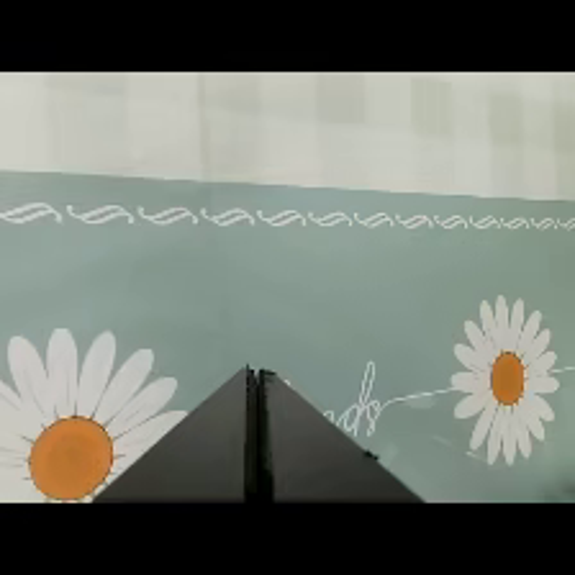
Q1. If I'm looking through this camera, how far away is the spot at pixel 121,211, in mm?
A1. Maybe 303 mm.

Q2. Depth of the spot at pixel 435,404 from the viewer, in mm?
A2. About 409 mm.

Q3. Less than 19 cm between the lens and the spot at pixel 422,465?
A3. no

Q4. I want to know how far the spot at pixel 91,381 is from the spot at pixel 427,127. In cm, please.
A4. roughly 28 cm

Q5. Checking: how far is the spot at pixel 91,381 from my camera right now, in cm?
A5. Estimated at 29 cm.

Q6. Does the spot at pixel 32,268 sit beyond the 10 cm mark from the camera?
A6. yes

